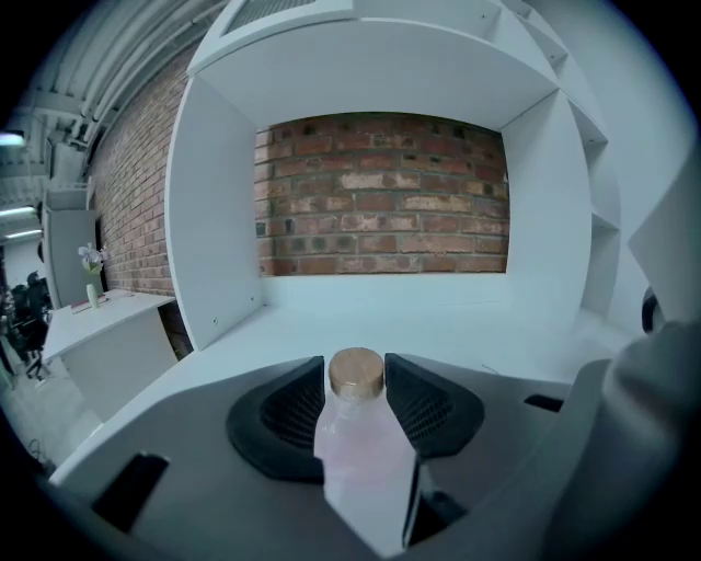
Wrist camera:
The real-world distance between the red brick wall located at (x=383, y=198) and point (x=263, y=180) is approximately 361 mm.
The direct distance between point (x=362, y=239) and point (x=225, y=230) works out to 332 mm.
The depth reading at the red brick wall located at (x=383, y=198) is 420 mm.
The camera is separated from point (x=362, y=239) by 450 mm.
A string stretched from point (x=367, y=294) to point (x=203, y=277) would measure 347 mm.
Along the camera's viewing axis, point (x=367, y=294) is 403 mm out.
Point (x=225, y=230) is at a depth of 281 mm.
